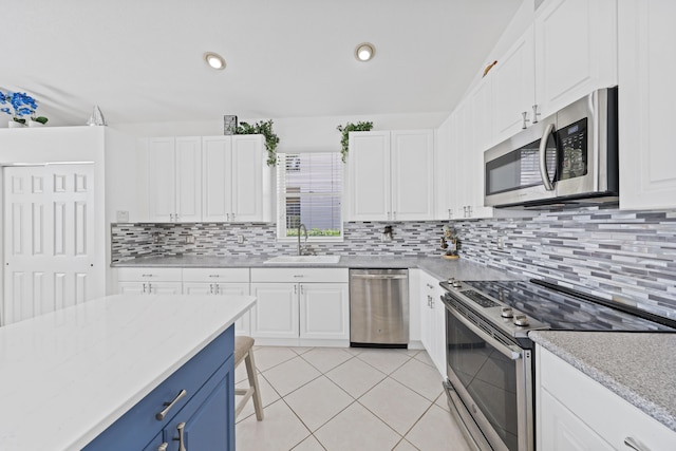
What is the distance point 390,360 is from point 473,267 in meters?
1.17

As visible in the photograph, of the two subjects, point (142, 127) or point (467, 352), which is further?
point (142, 127)

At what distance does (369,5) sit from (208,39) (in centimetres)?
148

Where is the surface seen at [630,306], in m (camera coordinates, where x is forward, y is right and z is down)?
(1.21, 1.33, 0.37)

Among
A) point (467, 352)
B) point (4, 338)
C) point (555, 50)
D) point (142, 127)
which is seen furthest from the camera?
point (142, 127)

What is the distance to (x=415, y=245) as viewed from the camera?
10.6 ft

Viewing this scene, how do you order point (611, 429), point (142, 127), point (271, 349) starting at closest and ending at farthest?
point (611, 429), point (271, 349), point (142, 127)

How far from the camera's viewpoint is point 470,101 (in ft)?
6.95

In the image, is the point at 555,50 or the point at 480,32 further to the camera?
the point at 480,32

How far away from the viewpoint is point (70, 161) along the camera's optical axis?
2.79 m

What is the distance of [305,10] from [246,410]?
314 centimetres

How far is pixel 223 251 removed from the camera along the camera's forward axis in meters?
3.44

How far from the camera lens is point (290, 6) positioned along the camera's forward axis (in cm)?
218

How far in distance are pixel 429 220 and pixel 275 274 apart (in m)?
1.80

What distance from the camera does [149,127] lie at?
11.6 feet

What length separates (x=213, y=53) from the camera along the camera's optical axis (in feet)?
8.46

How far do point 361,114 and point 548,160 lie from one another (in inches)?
96.3

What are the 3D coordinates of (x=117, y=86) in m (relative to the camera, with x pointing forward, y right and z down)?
(2.94, -2.44, -1.55)

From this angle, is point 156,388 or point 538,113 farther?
point 538,113

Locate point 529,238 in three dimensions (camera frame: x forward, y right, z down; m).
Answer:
(1.95, 1.41, 0.09)

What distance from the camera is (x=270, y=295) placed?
2791 mm

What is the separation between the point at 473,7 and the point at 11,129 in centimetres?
463

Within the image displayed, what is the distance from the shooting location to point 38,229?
2.87 m
